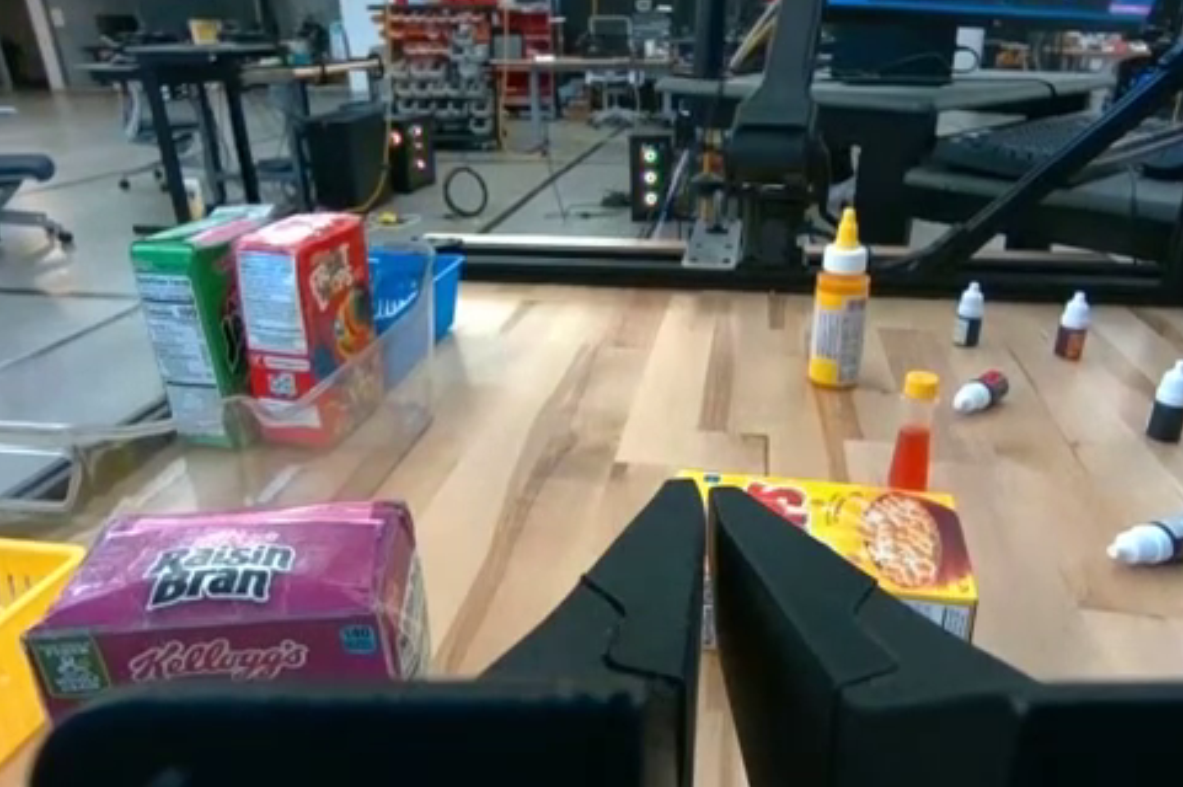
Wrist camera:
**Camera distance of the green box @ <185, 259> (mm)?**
433 millimetres

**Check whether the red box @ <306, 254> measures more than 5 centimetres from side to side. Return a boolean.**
True

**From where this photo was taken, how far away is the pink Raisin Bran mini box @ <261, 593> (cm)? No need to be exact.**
18 centimetres

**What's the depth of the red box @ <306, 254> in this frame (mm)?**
445 millimetres

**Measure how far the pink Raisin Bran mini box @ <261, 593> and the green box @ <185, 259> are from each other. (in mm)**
322 millimetres

